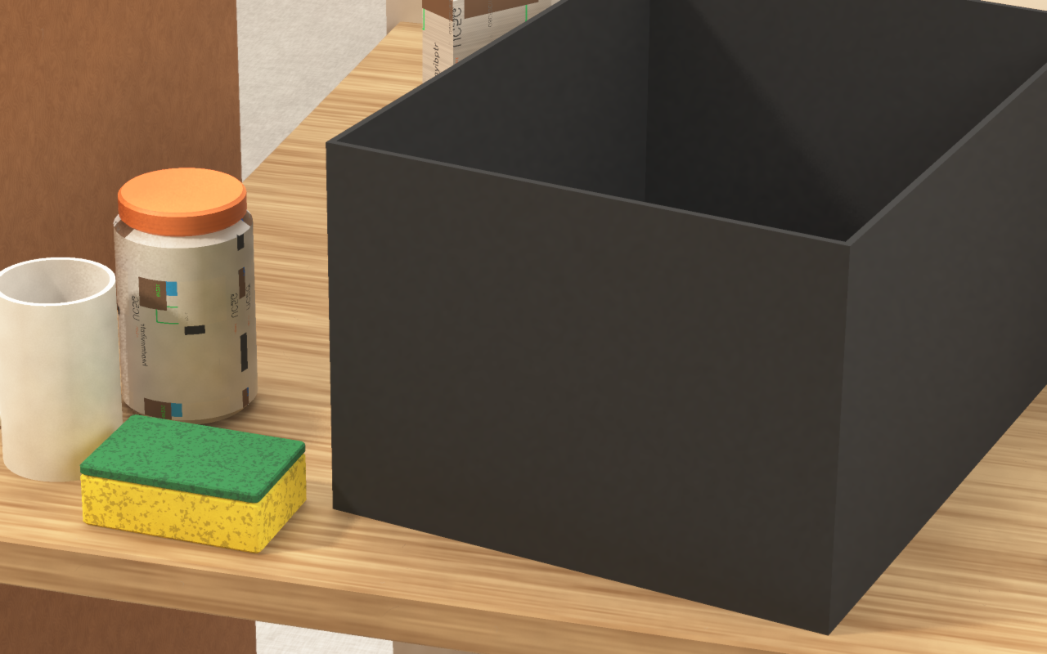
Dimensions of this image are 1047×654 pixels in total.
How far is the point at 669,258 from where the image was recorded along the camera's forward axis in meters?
1.573

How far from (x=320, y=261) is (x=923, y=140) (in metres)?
0.415

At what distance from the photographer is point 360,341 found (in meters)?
1.685

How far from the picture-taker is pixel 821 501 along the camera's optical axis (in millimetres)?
1584

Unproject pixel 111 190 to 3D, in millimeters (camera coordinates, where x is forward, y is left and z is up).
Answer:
(2355, 313, 104)

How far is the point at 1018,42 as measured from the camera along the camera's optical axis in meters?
1.872

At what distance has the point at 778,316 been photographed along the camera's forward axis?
5.104 ft

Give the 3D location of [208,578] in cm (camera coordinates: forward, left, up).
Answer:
(167.6, 17.1, -13.6)

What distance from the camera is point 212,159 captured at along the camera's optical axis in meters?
2.564

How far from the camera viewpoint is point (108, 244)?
236.1 cm

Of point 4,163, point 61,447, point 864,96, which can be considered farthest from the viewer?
point 4,163

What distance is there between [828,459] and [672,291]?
117 millimetres

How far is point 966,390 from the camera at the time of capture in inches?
68.75

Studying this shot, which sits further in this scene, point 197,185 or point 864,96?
point 864,96

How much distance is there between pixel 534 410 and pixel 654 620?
129 millimetres

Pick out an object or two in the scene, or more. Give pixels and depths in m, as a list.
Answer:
- jar (186, 295): 1.793 m

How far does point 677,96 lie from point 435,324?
39.8 centimetres

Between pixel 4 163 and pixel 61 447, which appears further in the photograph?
pixel 4 163
